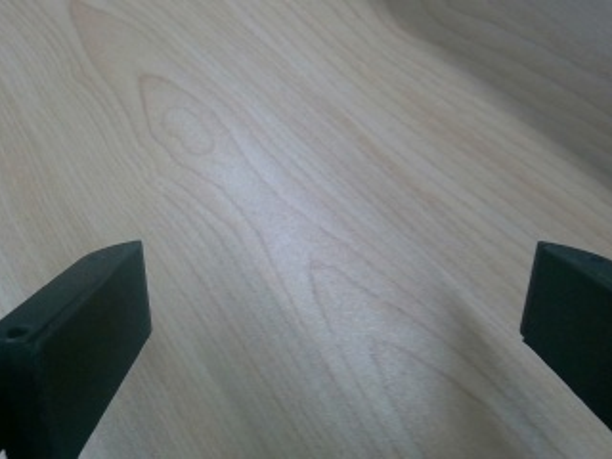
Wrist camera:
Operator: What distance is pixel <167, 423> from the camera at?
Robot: about 10.2 centimetres
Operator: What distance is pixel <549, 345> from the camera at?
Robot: about 8.4 centimetres
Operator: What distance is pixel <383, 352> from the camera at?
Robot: about 10.9 centimetres
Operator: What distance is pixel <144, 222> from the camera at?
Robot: about 12.5 centimetres
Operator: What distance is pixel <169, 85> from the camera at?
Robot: about 14.7 centimetres
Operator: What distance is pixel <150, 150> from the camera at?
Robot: about 13.6 centimetres
